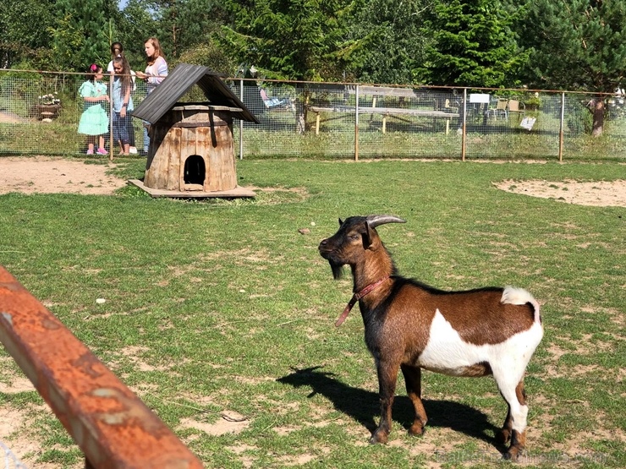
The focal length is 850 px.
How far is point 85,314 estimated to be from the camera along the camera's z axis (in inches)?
286

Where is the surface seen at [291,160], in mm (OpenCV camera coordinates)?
(-504, -1720, 19828)

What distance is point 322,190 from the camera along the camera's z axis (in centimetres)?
1486

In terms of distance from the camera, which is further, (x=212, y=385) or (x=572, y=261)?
(x=572, y=261)

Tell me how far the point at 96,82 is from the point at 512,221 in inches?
404

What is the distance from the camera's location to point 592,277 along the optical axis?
9305 millimetres

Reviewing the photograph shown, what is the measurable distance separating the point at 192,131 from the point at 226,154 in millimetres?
703

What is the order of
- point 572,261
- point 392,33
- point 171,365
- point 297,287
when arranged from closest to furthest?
point 171,365, point 297,287, point 572,261, point 392,33

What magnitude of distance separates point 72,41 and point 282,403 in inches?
1169

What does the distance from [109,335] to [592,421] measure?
366 centimetres

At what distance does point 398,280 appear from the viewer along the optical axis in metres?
5.17

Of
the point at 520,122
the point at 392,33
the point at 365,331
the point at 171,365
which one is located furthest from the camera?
the point at 392,33

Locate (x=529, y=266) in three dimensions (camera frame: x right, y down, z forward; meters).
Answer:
(2.48, 0.37, 9.69)

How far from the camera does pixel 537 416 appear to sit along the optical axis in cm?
545

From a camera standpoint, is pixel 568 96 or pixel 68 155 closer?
pixel 68 155

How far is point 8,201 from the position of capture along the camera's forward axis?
1253cm

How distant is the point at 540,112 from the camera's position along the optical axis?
23.2 m

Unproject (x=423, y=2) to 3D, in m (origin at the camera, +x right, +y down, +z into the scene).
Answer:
(7.23, -15.25, 55.59)

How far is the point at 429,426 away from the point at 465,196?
10214mm

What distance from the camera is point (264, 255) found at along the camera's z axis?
981 cm

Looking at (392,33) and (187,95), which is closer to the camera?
(187,95)

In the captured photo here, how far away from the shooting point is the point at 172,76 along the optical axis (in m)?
13.8

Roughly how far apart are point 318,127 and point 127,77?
492cm
